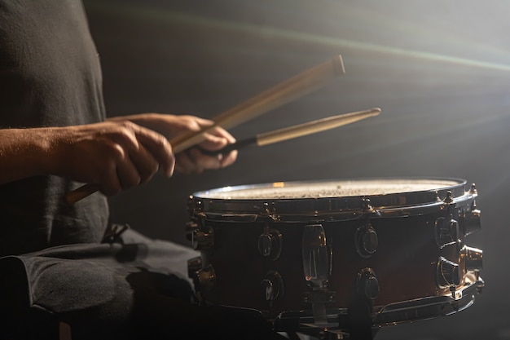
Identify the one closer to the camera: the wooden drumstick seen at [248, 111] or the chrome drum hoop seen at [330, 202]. The chrome drum hoop.
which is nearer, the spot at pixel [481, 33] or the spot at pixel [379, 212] The spot at pixel [379, 212].
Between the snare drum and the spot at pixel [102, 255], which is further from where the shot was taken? The spot at pixel [102, 255].
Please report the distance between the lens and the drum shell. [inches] 40.0 in.
